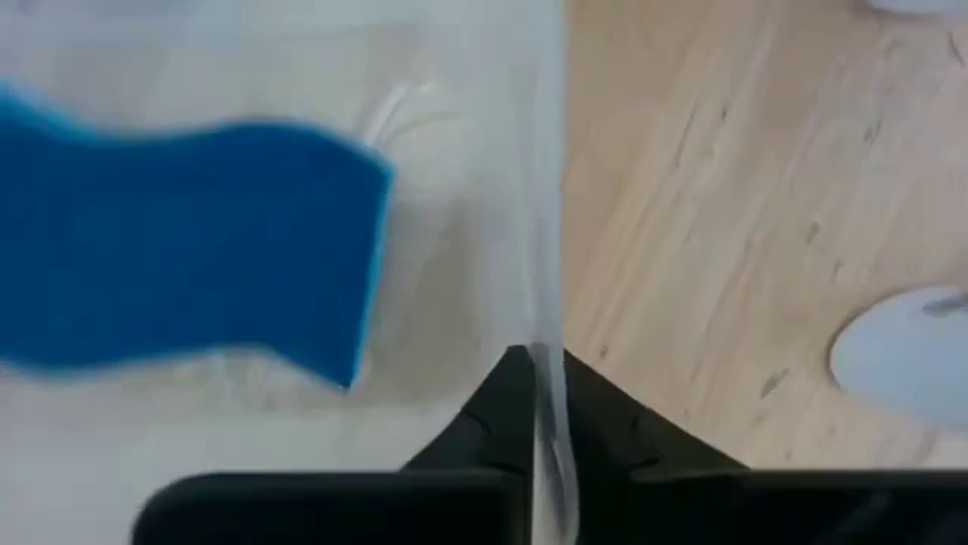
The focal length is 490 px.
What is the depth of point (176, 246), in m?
0.143
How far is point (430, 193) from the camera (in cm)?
15.1
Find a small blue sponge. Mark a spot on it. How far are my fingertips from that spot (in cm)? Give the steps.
Where the fingertips would meet: at (533, 363), depth: about 11.0 cm
Small blue sponge: at (189, 241), depth: about 14.3 cm
Forward = object depth - fingertip depth = 14.3 - 11.0 = 3.3 cm
Right of the fingertips: about -9.8 cm
Down from the fingertips: about -3.0 cm
Distance = sqrt(forward^2 + right^2 + down^2) = sqrt(3.3^2 + (-9.8)^2 + (-3.0)^2) = 10.8 cm
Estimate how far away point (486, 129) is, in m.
0.151
